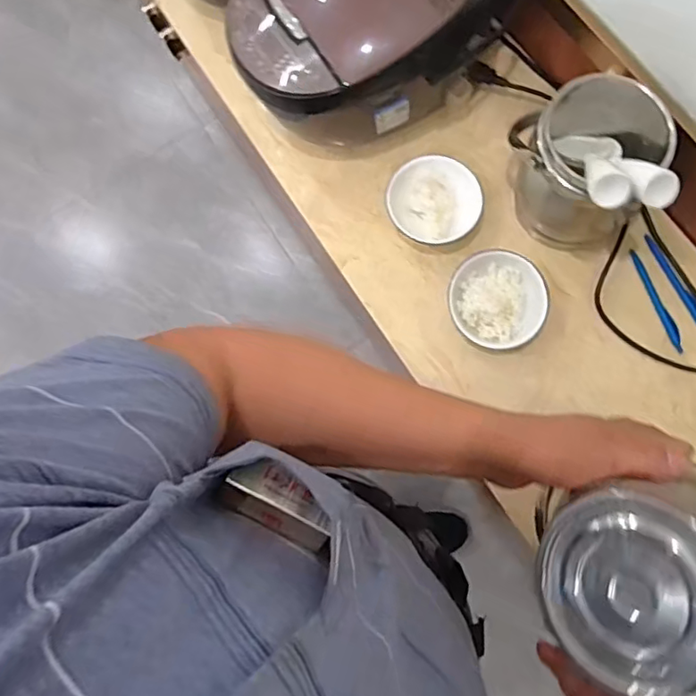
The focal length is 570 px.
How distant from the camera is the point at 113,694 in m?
0.201

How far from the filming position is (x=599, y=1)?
620 millimetres

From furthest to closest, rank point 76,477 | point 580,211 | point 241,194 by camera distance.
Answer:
point 241,194, point 580,211, point 76,477

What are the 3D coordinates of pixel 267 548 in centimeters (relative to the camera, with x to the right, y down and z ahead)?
(-3.4, 8.9, 28.4)

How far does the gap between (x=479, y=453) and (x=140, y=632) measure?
26.7cm

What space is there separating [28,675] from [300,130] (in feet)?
2.157

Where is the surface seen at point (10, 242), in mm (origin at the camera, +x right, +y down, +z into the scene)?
(-879, -296, 1607)

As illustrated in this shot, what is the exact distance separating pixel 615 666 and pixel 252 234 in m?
1.372

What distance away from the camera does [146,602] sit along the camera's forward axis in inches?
8.68

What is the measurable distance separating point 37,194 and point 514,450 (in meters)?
1.578

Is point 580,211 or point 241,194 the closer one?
point 580,211

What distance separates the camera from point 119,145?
159.1 centimetres

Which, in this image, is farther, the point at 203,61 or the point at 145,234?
the point at 145,234

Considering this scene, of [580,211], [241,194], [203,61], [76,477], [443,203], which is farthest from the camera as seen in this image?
[241,194]

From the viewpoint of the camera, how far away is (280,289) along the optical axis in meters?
1.545

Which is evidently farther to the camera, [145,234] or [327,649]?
[145,234]

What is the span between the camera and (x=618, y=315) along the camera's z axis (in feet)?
2.159

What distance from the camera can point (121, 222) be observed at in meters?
1.603

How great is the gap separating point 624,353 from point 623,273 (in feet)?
0.325

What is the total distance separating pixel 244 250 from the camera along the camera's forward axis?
157.7 cm

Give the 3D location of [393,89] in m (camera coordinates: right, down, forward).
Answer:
(0.054, -0.305, 0.629)

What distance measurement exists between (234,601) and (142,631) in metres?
0.041

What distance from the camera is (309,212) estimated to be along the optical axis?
72.6cm
